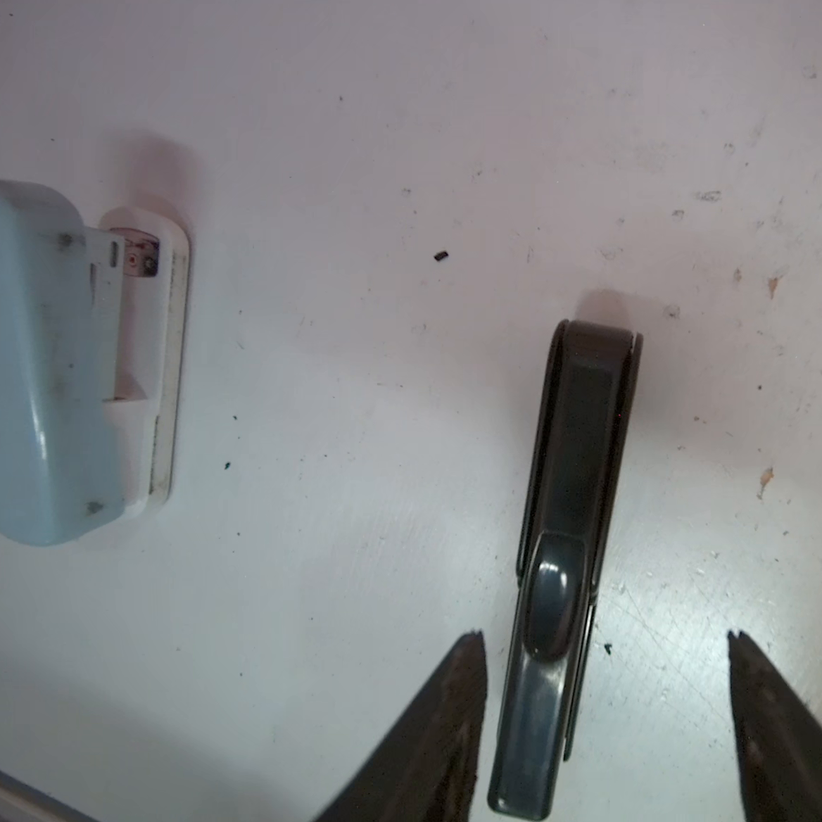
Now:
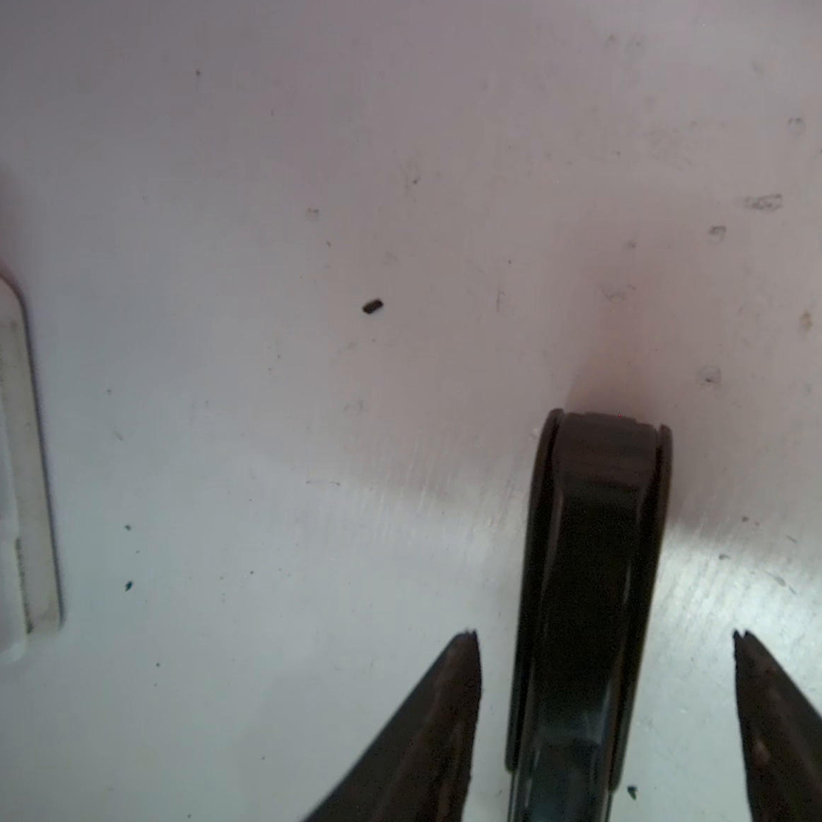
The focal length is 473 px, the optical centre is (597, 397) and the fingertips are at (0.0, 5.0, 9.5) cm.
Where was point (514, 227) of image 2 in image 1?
[543, 206]
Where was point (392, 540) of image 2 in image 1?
[436, 430]
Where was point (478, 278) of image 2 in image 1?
[516, 239]
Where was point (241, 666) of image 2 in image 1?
[306, 534]
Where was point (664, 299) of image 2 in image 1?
[642, 257]
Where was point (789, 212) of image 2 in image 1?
[725, 203]
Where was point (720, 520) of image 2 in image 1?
[678, 419]
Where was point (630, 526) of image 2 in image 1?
[610, 386]
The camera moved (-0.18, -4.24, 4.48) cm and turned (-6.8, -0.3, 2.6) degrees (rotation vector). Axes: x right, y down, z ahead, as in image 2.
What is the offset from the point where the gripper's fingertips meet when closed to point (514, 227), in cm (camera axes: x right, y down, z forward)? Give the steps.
Same point in image 1: (543, 206)
Lens distortion: small, but non-square pixels can throw off triangulation
Depth by eye ≈ 10.9 cm
Right of the camera ≈ -1.9 cm
Down from the camera ≈ -3.7 cm
From the fingertips = (right, down, depth) - fingertips = (-1.9, -3.7, 10.9) - (0.0, 5.0, 9.5) = (-1.9, -8.7, 1.4) cm
Between the fingers? no
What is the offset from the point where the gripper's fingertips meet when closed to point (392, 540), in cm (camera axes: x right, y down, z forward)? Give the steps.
Same point in image 1: (436, 430)
Lens distortion: small
Without the rotation = (436, 430) rotated by (6.8, 0.3, -2.6) degrees = (439, 381)
Disparity in y = 381 - 540 = -159 px
Pixels from centre = 381 - 397 = -16 px
Depth = (focal length × move down - pixels from centre × move ahead) / disparity = (473 × (-4.24) - (-16) × 4.48) / (-159) = (-2005.52 - (-71.68)) / (-159) = -1933.84 / (-159) = 12.2 cm
Right of the camera ≈ -5.3 cm
Down from the camera ≈ 3.5 cm
From the fingertips = (right, down, depth) - fingertips = (-5.3, 3.5, 12.2) - (0.0, 5.0, 9.5) = (-5.3, -1.5, 2.7) cm
Between the fingers? no
